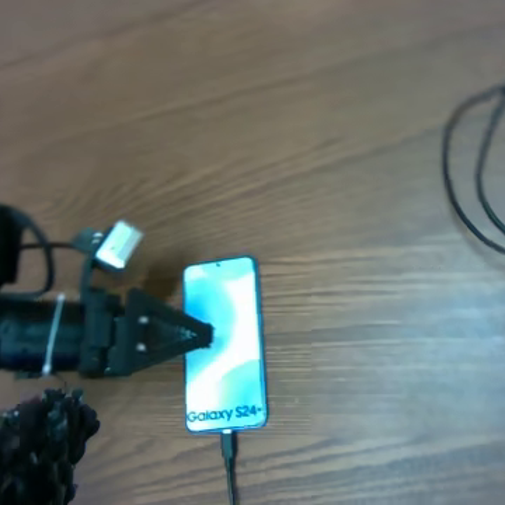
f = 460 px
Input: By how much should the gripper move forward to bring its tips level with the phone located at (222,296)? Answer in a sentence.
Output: The phone located at (222,296) lies ahead of the gripper tips, along the gripper axis, by 0.314 metres.
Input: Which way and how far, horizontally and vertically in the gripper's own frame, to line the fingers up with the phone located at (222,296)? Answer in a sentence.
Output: It's 0.085 metres to the left and 0.155 metres down in the gripper's frame.
